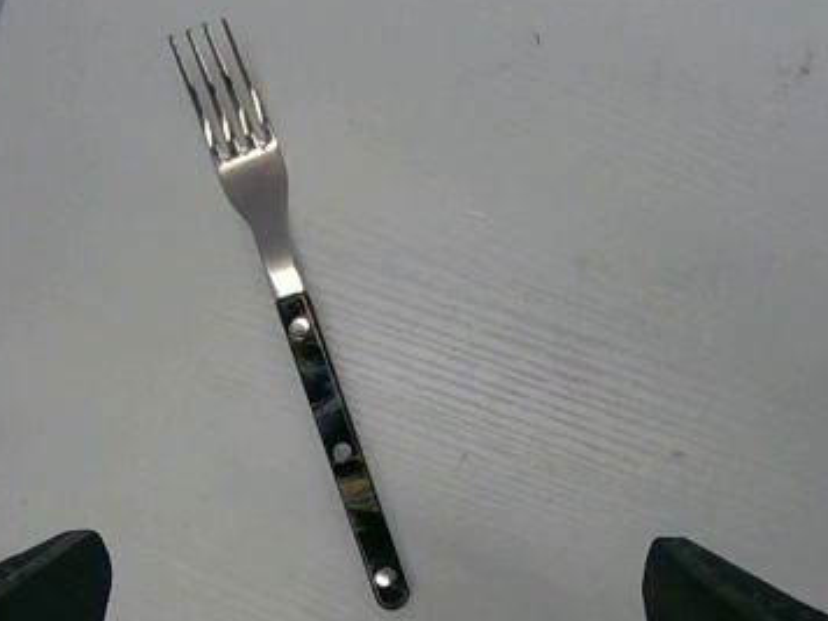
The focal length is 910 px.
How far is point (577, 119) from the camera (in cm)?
32.5
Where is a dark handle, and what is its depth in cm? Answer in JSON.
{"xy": [303, 329], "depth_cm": 31.8}
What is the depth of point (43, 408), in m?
0.33
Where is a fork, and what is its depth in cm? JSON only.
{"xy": [240, 131], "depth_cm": 33.1}
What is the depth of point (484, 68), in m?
0.33
